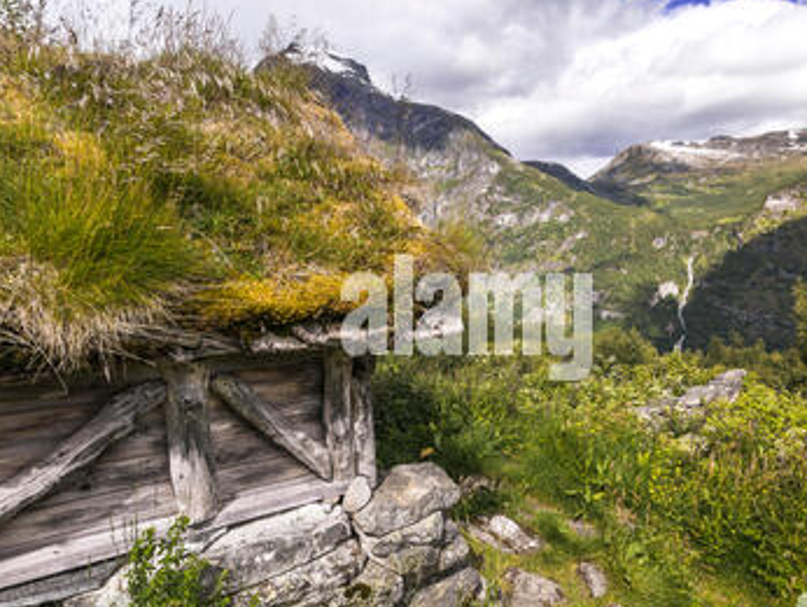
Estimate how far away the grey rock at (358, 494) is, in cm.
361.1
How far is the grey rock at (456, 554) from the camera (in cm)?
389.0
